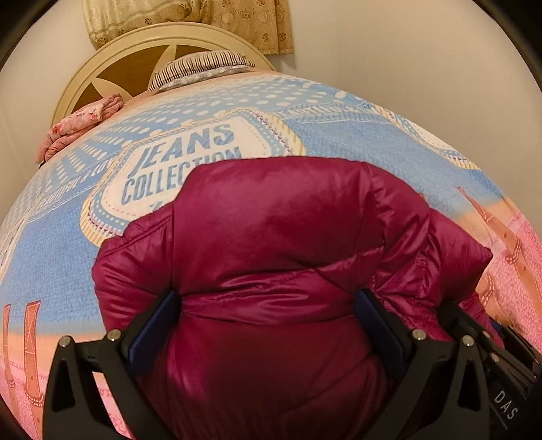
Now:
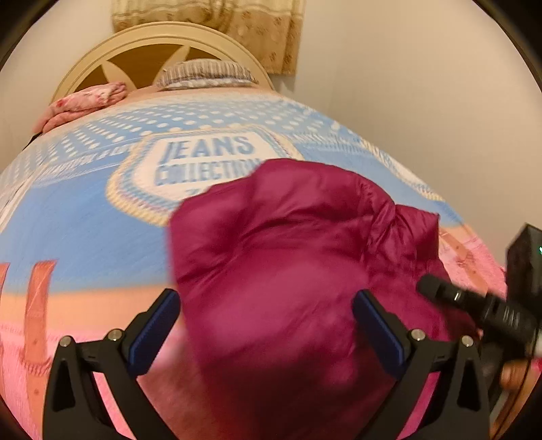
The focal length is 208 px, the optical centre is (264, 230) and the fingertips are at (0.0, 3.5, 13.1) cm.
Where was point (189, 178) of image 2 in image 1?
[156, 189]
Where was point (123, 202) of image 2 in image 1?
[92, 230]
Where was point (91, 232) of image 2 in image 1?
[63, 268]
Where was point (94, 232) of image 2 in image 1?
[64, 269]
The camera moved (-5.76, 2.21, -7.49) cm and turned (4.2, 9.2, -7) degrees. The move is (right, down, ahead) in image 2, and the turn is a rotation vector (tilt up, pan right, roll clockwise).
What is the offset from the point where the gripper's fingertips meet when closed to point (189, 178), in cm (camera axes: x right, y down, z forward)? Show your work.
Same point in image 1: (156, 189)
Lens distortion: too large to triangulate
Depth ≈ 28.8 cm
Right of the camera ≈ -11.2 cm
Down from the camera ≈ -7.7 cm
From the fingertips = (right, down, depth) − fingertips = (-11.2, -7.7, 28.8) − (0.0, 3.5, 13.1) = (-11.2, -11.2, 15.7) cm
Is that point where the fingertips would close? no
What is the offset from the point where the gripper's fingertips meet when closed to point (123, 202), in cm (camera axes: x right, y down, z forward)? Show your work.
Same point in image 1: (92, 230)
Lens distortion: too large to triangulate
Depth ≈ 22.9 cm
Right of the camera ≈ -18.8 cm
Down from the camera ≈ -3.7 cm
From the fingertips = (right, down, depth) − fingertips = (-18.8, -3.7, 22.9) − (0.0, 3.5, 13.1) = (-18.8, -7.2, 9.8) cm
Is that point where the fingertips would close? no
